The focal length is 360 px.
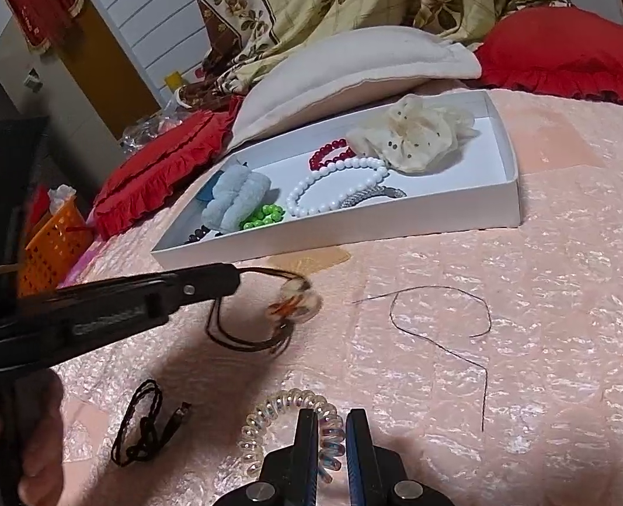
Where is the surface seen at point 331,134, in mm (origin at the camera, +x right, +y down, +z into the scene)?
(23, -149, 433)

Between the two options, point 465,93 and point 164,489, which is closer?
point 164,489

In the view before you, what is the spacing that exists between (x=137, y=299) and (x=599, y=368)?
199 mm

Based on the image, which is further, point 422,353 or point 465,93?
point 465,93

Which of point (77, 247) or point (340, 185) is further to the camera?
point (77, 247)

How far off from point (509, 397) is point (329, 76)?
0.482 metres

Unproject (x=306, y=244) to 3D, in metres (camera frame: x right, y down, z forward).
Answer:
(-0.004, -0.006, 0.278)

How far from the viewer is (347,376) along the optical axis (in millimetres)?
177

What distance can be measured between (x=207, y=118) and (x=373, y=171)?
1.328 ft

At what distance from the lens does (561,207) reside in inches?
7.98

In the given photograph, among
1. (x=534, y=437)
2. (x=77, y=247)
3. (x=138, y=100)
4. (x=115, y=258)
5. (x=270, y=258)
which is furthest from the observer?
(x=138, y=100)

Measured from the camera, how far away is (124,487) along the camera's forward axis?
0.175 meters

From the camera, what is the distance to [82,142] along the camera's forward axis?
1569mm

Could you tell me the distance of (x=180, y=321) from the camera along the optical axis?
0.287 metres

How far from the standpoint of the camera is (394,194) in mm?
284

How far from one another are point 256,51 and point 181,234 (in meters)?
0.886

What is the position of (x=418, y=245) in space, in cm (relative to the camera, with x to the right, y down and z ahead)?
(7.0, -0.6, 23.1)

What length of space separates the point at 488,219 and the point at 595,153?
5.82 inches

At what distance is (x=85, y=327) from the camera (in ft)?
0.356

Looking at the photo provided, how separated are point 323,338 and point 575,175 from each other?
0.751 ft

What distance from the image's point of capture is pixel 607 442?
92 millimetres

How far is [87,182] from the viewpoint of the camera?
1.724 meters

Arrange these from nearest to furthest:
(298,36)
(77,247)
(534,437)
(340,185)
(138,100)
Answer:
(534,437) → (340,185) → (77,247) → (298,36) → (138,100)
